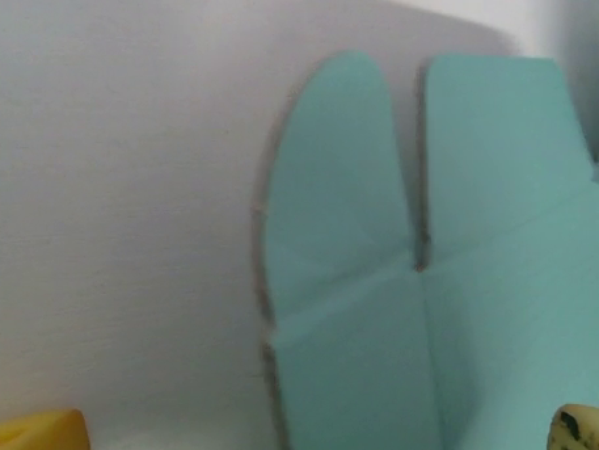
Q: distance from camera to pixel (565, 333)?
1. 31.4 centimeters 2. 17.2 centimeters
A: 2.
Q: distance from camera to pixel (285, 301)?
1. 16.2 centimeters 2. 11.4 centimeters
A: 2.
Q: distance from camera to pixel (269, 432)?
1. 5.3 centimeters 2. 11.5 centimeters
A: 2.
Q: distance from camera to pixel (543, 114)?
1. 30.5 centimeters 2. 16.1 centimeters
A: 2.
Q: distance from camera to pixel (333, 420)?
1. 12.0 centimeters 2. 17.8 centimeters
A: 1.
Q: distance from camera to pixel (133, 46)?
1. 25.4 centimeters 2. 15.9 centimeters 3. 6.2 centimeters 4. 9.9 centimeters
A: 4.
